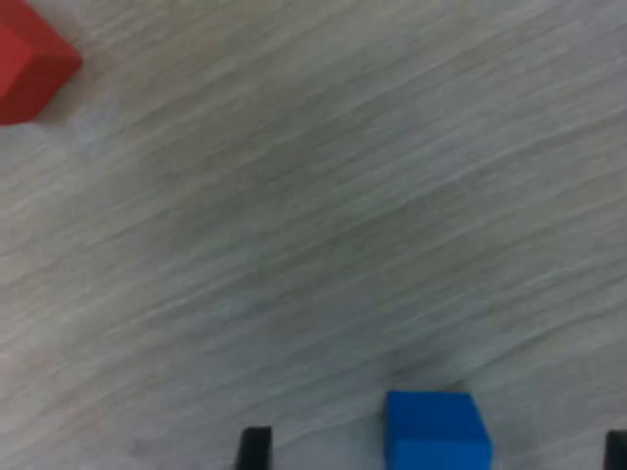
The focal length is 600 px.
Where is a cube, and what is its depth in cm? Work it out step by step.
Location: (436, 430)
Endpoints: (387, 430), (487, 430)
Span in pixels = 487 − 387 = 100 px
Real span ≈ 2.7 cm
Distance = focal length × real span ÷ span in pixels = 600 × 2.7 ÷ 100 = 16.2 cm
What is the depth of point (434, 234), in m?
0.170
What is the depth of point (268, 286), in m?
0.176
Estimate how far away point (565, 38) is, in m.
0.155
